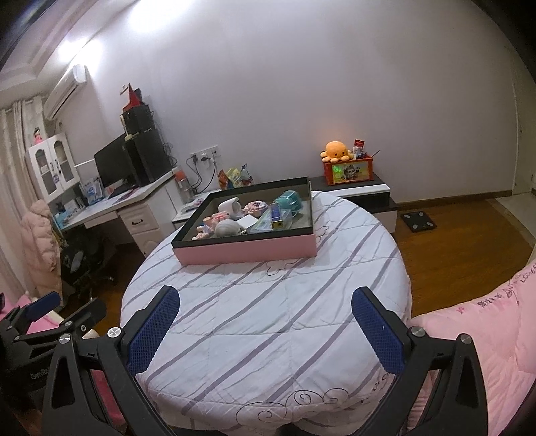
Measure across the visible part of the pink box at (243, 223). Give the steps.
Real size ≈ 29.3 cm
Edges: (179, 231), (311, 216)
Apparent size = √((311 - 179)² + (231 - 216)²) = 133 px
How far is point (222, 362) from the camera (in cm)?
21.3
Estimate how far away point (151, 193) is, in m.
1.19
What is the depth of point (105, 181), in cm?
145.7
